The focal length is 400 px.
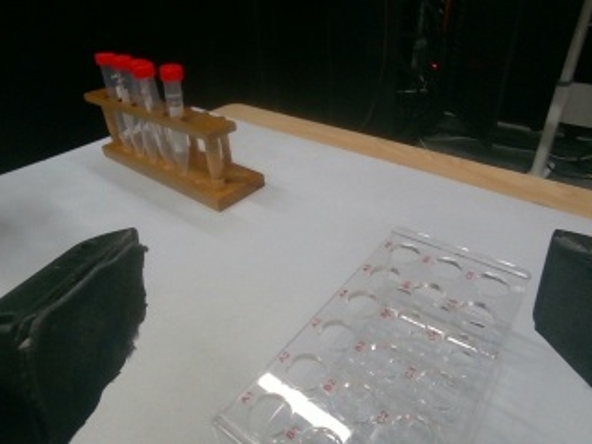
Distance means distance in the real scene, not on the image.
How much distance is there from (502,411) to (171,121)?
0.36 metres

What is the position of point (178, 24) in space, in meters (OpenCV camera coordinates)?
(-0.373, -0.626, 1.271)

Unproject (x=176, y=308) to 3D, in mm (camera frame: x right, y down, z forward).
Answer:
(-89, 65, 302)

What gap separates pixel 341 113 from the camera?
1.65m

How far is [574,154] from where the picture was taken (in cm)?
174.2

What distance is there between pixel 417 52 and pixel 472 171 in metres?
1.61

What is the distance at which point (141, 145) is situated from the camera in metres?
0.50

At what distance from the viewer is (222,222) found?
39.2cm

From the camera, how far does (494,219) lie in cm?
37.1

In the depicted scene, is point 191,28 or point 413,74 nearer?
point 191,28

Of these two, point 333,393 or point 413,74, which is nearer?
point 333,393

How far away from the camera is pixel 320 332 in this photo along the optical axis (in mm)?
188

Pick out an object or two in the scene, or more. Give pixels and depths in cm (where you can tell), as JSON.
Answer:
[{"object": "clear plastic well plate", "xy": [391, 348]}, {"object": "wooden tube rack", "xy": [172, 158], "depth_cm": 45.9}]

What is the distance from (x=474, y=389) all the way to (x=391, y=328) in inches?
1.69

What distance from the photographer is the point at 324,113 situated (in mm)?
1674

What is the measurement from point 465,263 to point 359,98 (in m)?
1.46

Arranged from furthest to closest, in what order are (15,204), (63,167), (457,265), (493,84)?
(493,84), (63,167), (15,204), (457,265)

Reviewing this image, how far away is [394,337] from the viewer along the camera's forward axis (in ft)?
0.61
